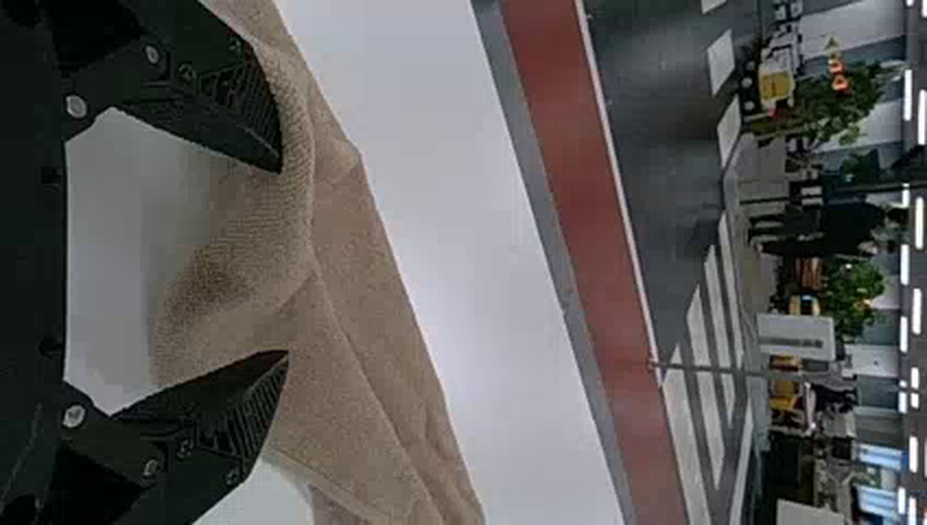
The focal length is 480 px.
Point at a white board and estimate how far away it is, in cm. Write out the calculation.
Position in the image: (783, 327)
Opposite edges: (795, 356), (797, 315)
Size in pixels = √((797 - 795)² + (356 - 315)²) = 41 px
True size ≈ 57.2 cm
Distance = focal length × true size / size in pixels = 480 × 57.2 / 41 = 669.7 cm
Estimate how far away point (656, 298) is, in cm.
362.5
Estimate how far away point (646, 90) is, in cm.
359.6
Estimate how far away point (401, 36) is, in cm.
39.2
